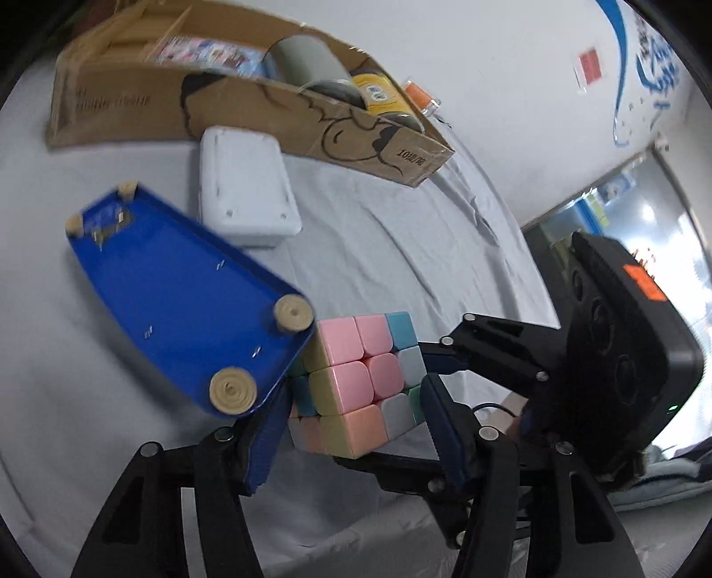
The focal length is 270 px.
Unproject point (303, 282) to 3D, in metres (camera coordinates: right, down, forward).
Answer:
(-0.036, -0.012, 0.194)

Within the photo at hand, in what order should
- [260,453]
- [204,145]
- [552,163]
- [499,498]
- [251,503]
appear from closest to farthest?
1. [499,498]
2. [260,453]
3. [251,503]
4. [204,145]
5. [552,163]

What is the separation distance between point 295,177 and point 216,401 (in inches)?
8.23

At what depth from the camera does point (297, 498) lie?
0.13m

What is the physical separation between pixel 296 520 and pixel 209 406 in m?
0.11

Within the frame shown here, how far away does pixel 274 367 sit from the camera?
0.300 ft

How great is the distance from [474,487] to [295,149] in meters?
0.28

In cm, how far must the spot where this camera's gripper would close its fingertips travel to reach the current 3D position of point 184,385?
7.9

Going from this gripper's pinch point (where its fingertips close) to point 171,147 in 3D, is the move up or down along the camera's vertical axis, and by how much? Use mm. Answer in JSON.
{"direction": "up", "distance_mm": 155}

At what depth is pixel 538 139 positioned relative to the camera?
2.799ft

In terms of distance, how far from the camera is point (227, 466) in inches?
2.51

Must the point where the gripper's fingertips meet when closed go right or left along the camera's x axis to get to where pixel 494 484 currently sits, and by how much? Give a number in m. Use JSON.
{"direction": "right", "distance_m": 0.037}

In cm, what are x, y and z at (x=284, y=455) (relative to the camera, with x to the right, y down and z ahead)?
(-4.1, 9.1, 13.8)

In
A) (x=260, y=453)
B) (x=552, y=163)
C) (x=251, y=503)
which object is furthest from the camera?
(x=552, y=163)

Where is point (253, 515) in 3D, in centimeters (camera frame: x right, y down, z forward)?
(-5.6, 12.1, 10.9)

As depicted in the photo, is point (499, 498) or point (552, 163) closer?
point (499, 498)

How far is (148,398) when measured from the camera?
0.10 m

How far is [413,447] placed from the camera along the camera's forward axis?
0.19m

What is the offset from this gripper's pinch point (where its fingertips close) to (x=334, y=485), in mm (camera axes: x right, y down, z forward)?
(-12, 86, 18)

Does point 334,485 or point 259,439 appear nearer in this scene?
point 259,439

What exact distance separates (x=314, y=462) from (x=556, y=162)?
1610 mm

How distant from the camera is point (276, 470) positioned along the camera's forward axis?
131 millimetres

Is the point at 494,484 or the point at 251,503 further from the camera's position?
the point at 251,503

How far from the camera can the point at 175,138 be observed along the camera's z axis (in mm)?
157

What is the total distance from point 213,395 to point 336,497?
0.13 m

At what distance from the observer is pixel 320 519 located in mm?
132
